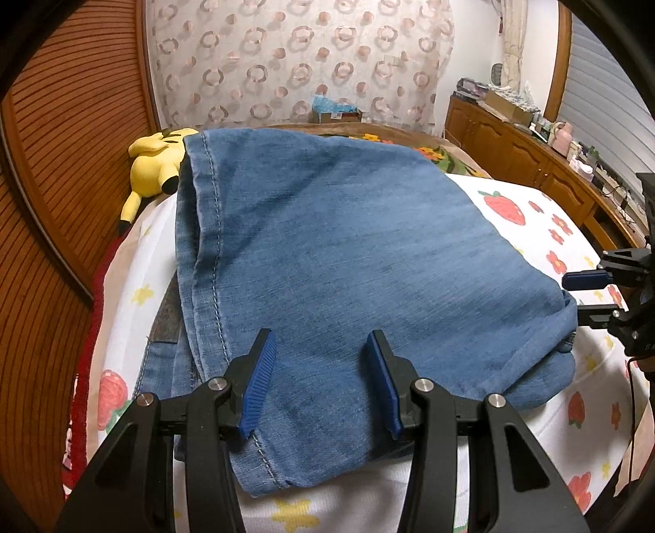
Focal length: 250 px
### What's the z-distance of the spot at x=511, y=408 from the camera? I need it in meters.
Maybe 0.06 meters.

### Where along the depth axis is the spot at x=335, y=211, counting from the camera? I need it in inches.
Around 7 inches.

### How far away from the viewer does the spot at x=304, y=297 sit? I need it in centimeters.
Depth: 13 centimeters.

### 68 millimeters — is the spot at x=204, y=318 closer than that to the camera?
No

